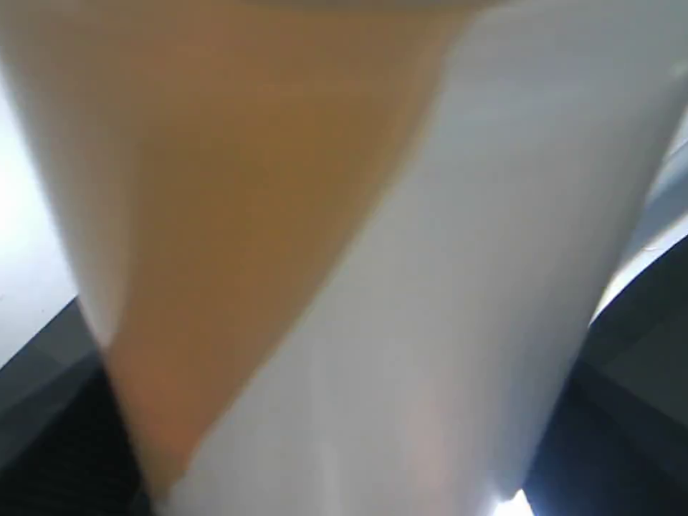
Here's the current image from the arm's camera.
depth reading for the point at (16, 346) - 50 centimetres
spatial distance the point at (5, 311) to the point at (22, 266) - 4 centimetres
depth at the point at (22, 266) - 43 centimetres
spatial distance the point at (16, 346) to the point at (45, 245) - 11 centimetres
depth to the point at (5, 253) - 40 centimetres
